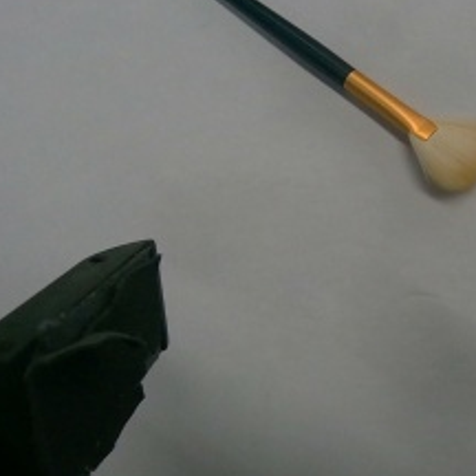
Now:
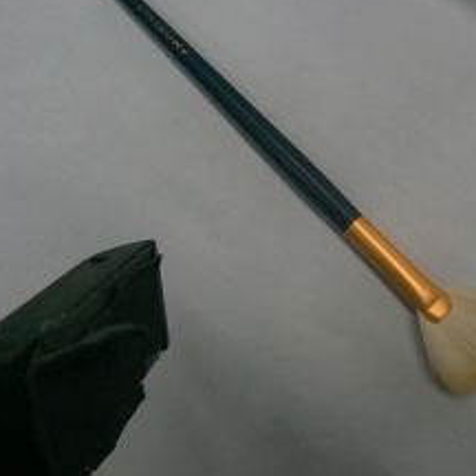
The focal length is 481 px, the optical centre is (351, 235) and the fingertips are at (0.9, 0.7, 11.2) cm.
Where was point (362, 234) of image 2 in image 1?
[357, 82]
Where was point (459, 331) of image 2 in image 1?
[444, 143]
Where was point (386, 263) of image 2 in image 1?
[379, 102]
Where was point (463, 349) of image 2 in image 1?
[449, 153]
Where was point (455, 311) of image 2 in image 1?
[439, 131]
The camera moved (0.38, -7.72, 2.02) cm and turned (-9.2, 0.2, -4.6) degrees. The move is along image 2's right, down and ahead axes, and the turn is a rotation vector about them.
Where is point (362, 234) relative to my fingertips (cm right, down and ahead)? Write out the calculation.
Match in image 1: (357, 82)
Lens distortion: small
With the camera's turn undone = (357, 82) rotated by (9.2, -0.2, 4.6) degrees = (372, -7)
Disparity in y = -7 - 234 = -241 px
Pixels from centre = -7 - 235 = -242 px
Depth = (focal length * move down - pixels from centre * move ahead) / disparity = (481 * (-7.72) - (-242) * 2.02) / (-241) = (-3713.32 - (-488.84)) / (-241) = -3224.48 / (-241) = 13.4 cm
Right of the camera = (x - centre x) * depth / focal length = (362 - 351) * 13.4 / 481 = 0.3 cm
Down from the camera = (y - centre y) * depth / focal length = (234 - 235) * 13.4 / 481 = 0.0 cm
Offset = (right, down, depth) - fingertips = (0.3, 0.0, 13.4) - (0.9, 0.7, 11.2) = (-0.6, -0.7, 2.2) cm
Between the fingers? no
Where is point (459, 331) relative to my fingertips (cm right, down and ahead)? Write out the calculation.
Match in image 1: (444, 143)
Lens distortion: small
With the camera's turn undone = (444, 143) rotated by (9.2, -0.2, 4.6) degrees = (457, 68)
Disparity in y = 68 - 331 = -263 px
Pixels from centre = 68 - 235 = -167 px
Depth = (focal length * move down - pixels from centre * move ahead) / disparity = (481 * (-7.72) - (-167) * 2.02) / (-263) = (-3713.32 - (-337.34)) / (-263) = -3375.98 / (-263) = 12.8 cm
Right of the camera = (x - centre x) * depth / focal length = (459 - 351) * 12.8 / 481 = 2.9 cm
Down from the camera = (y - centre y) * depth / focal length = (331 - 235) * 12.8 / 481 = 2.6 cm
Offset = (right, down, depth) - fingertips = (2.9, 2.6, 12.8) - (0.9, 0.7, 11.2) = (2.0, 1.9, 1.6) cm
Between the fingers? no
